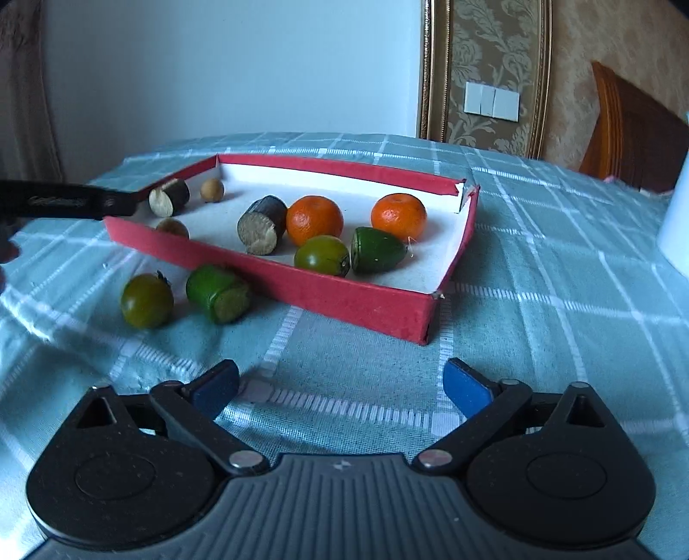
Of the red-walled tray located at (362, 297) and the green round fruit located at (322, 255), the one nearer the lens is the red-walled tray.
The teal checked tablecloth located at (538, 302) and the red-walled tray located at (362, 297) are 13.7 centimetres apart.
The distance separating the green round fruit located at (322, 255) and the surface at (78, 256) is roughly 27.6 centimetres.
The distance between the lens and the teal checked tablecloth located at (538, 302) is 20.2 centimetres.
The depth of the surface at (439, 180) is 29.9 centimetres.
Going straight from the surface at (97, 157) to the surface at (180, 206) covers 90.8 centimetres.
Ranking the surface at (371, 190) and the surface at (364, 84) by depth, the farther comes out as the surface at (364, 84).
Along the camera's viewing axis, the surface at (532, 384) is 14.8 centimetres out.
